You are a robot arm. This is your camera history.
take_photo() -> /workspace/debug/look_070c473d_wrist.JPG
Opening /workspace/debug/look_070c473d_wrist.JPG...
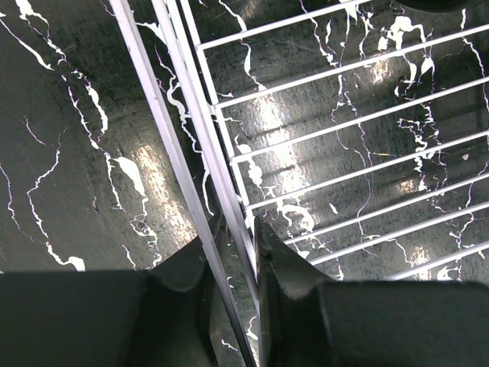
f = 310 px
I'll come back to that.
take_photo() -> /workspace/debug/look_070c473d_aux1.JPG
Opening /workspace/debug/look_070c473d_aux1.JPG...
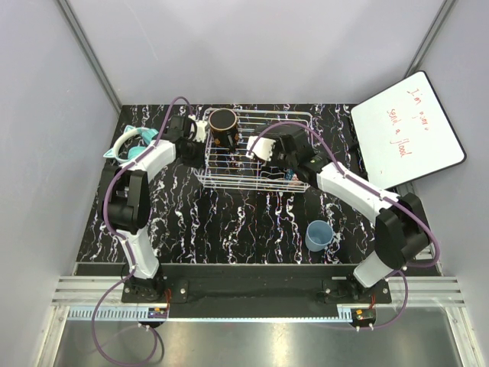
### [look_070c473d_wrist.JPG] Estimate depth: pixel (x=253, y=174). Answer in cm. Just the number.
20.0

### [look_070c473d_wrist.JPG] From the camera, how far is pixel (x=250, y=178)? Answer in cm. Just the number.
20.0

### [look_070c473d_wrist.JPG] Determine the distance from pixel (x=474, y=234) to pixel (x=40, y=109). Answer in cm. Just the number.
31.1

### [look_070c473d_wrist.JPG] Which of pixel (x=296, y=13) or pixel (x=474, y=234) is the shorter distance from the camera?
pixel (x=296, y=13)

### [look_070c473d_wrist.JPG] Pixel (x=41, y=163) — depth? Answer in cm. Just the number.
17.8

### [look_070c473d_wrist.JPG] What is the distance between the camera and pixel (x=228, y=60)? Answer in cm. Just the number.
17.7

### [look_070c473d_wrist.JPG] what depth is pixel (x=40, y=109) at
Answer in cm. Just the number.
17.0

